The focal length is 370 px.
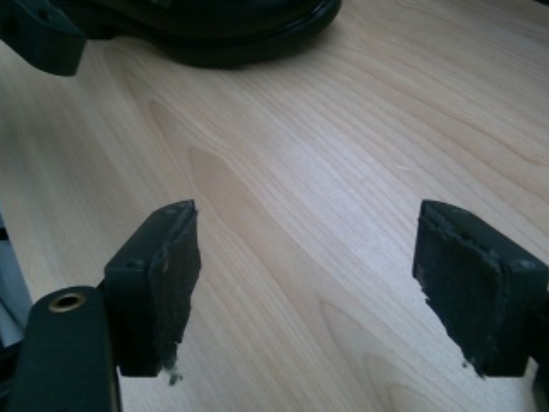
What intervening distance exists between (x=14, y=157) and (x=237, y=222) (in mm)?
191

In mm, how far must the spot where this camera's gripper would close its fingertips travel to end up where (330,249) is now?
81

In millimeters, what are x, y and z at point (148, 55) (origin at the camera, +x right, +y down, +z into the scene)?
(-100, -119, 295)

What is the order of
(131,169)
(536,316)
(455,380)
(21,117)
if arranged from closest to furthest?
(536,316), (455,380), (131,169), (21,117)

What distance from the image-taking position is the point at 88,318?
2.38 inches

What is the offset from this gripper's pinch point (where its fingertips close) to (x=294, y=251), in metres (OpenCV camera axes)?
(0.001, 0.017, 0.081)

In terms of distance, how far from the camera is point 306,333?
0.174 metres

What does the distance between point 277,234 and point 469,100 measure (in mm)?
134

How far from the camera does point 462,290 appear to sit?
0.260ft

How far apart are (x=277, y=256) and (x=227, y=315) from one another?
38 millimetres

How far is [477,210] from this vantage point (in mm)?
182

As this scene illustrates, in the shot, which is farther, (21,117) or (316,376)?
(21,117)

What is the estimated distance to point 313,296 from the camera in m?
0.181

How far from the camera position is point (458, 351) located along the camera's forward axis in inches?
6.17

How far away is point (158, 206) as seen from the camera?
22.6cm

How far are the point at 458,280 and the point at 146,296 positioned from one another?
0.210 feet

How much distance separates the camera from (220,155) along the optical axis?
9.19 inches

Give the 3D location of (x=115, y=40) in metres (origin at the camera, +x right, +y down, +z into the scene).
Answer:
(-0.134, -0.140, 0.315)

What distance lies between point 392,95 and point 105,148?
0.634 ft

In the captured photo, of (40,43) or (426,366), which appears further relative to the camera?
(426,366)

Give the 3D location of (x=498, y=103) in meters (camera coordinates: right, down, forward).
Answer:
(0.126, -0.057, 0.207)

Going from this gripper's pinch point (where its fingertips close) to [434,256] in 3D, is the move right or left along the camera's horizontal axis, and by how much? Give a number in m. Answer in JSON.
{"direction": "right", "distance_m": 0.029}

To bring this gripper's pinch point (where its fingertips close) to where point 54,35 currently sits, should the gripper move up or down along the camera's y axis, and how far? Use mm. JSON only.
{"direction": "up", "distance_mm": 59}

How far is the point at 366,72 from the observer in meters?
0.238

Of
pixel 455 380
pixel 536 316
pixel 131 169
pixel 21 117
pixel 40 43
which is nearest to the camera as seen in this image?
pixel 536 316

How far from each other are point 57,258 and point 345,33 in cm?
23.9

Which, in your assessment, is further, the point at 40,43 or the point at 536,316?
the point at 40,43
